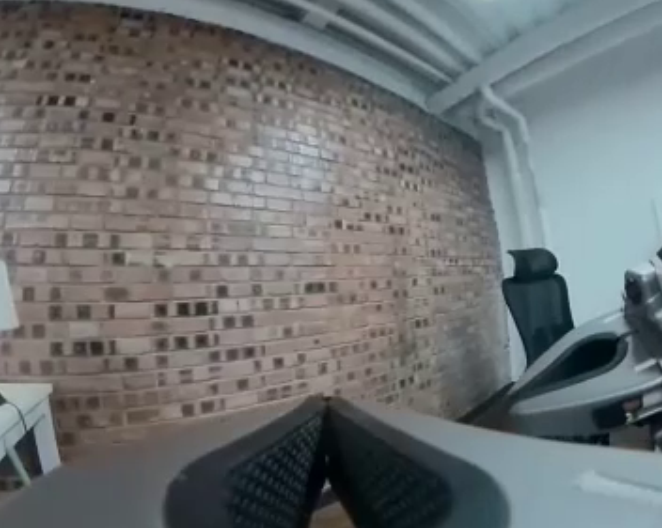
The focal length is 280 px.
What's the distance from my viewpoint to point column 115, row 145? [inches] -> 33.5 inches
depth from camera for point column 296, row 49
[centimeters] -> 139.6 centimeters
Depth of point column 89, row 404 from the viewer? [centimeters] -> 70.8 centimeters
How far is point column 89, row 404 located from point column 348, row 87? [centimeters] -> 201.6 centimeters
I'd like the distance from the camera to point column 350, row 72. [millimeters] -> 1611 millimeters
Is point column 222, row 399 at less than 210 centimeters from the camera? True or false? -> true
